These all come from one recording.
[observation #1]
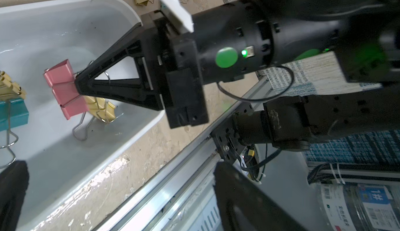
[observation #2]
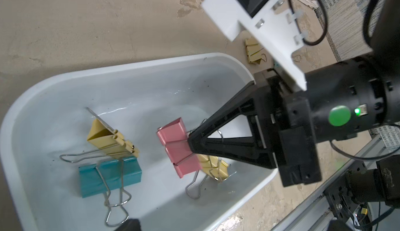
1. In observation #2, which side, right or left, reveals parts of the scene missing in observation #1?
left
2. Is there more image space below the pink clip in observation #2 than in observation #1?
no
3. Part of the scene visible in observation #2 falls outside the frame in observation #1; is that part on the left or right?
left
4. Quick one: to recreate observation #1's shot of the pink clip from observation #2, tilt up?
no
